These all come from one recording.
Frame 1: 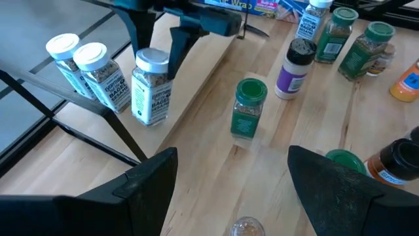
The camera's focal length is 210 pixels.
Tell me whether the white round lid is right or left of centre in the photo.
Left

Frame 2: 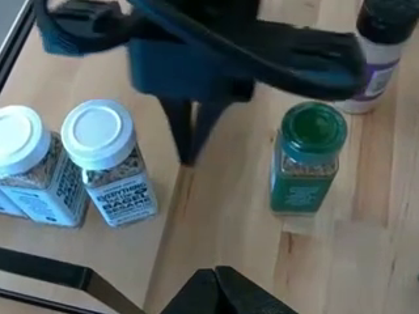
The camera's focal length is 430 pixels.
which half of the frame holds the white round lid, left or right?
Left

